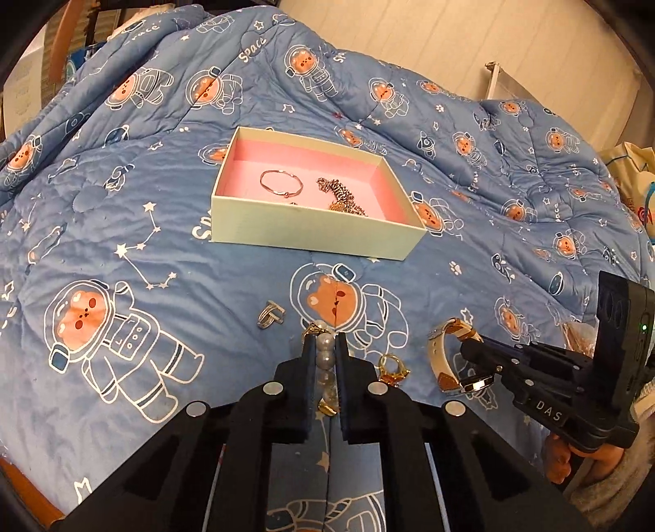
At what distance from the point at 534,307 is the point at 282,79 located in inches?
24.22

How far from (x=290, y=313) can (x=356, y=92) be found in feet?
1.565

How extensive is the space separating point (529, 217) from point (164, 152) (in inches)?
29.64

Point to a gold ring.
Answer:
[391,366]

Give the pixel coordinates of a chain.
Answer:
(339, 196)

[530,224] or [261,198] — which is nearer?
[261,198]

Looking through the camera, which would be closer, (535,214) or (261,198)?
(261,198)

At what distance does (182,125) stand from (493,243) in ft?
1.792

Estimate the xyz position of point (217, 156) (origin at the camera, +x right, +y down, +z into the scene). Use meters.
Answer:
(-0.143, -0.157, 0.281)

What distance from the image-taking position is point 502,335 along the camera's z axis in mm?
246

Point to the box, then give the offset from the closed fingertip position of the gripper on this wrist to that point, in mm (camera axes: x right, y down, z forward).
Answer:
(310,235), offset (-13, -69, 84)

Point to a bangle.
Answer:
(281, 188)

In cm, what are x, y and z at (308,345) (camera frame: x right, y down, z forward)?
(-0.8, 3.1, 11.0)

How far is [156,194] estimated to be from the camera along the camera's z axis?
20.4cm

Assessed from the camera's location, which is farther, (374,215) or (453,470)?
(374,215)

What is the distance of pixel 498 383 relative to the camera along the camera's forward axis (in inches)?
7.57

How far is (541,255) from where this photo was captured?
372 mm

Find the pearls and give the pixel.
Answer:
[325,359]

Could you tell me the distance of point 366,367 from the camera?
0.091 m

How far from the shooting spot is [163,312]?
0.142 meters

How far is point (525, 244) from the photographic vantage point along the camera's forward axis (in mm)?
371

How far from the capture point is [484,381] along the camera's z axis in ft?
0.491

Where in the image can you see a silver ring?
(270,317)
